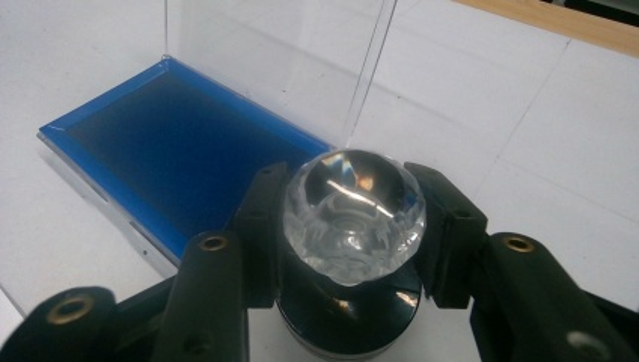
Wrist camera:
nearer of pixel 353,38 and pixel 151,257	pixel 151,257
pixel 351,33 ↔ pixel 353,38 distance (centimeters)	0.7
dist pixel 151,257 to pixel 267,115 (centimeters)	8.9
farther-by pixel 351,33 vs pixel 267,115 (centimeters)	7.9
est. distance pixel 617,171 to pixel 44,227 (centimeters)	29.0
